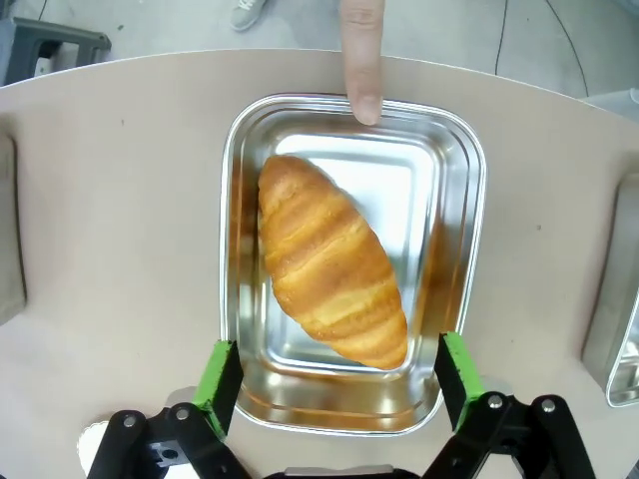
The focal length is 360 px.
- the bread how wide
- around 66 mm
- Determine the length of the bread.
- around 144 mm
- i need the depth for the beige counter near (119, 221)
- around 234 mm
